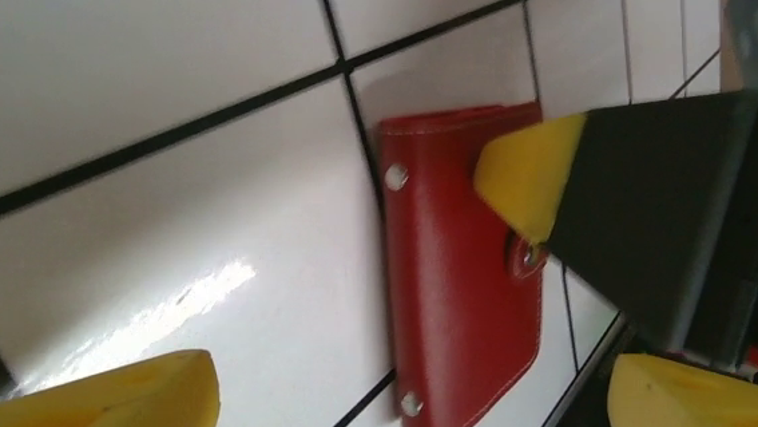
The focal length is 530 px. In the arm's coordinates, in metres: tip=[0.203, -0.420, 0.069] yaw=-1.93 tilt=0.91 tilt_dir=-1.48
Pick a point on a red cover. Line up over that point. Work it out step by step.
Red cover: pixel (464, 285)
Going straight down, the gripper lands at: (238, 306)
Offset right in the picture ≈ 0.066 m
Offset up in the picture ≈ -0.006 m (as if seen from straight overhead; perspective puts the point's pixel above the landing spot)
Picture right, in the arm's axes = (cos(yaw), sin(yaw)) = (cos(-1.93), sin(-1.93)) = (-0.352, -0.936)
Picture up, in the arm's axes = (-sin(yaw), cos(yaw)) = (0.936, -0.352)
Move = offset right · picture right + offset up · picture up = 0.066 · (-0.352, -0.936) + (-0.006) · (0.936, -0.352) = (-0.029, -0.060) m
Goal = tip + move = (0.203, -0.420) + (-0.029, -0.060) = (0.174, -0.480) m
Length of the move = √((-0.029)² + (-0.060)²) = 0.067 m
Already lined up (within 0.02 m)? 0.067 ≥ 0.02, so no
